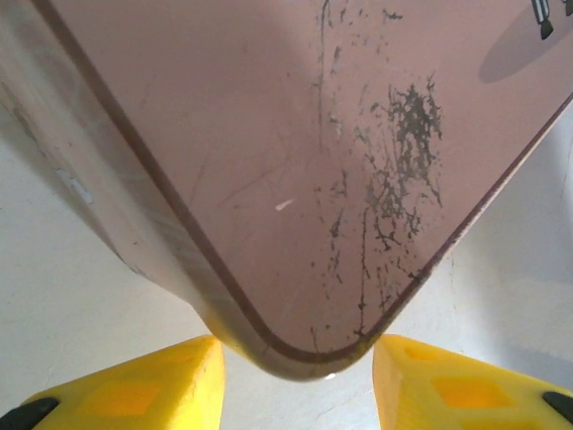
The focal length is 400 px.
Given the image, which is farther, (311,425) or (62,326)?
(311,425)

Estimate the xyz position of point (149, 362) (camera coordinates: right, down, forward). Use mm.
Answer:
(-27, 29, 77)

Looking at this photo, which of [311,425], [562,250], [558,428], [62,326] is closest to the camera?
[558,428]

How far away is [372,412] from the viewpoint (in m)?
0.175

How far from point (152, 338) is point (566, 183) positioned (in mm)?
289

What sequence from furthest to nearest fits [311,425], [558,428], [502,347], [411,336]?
1. [502,347]
2. [411,336]
3. [311,425]
4. [558,428]

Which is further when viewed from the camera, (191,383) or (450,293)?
(450,293)

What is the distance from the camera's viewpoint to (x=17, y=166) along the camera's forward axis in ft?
0.347

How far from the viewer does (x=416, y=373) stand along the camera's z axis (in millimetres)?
71

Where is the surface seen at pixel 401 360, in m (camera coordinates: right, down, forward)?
(0.022, 0.028, 0.076)

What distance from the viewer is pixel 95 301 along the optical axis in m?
0.116

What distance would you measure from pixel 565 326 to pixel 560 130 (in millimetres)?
137

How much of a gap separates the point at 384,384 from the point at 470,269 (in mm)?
152

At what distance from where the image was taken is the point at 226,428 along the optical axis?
0.453ft

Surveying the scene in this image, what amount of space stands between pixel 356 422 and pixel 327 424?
16mm

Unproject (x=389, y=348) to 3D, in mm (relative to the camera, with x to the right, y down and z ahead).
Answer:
(21, 28, 82)

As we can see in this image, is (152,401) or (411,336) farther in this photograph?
(411,336)

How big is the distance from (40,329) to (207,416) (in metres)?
0.059

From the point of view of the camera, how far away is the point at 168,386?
0.069 meters

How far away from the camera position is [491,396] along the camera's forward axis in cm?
6.8

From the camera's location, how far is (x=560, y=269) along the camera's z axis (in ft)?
0.884

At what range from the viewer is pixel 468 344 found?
21.2cm
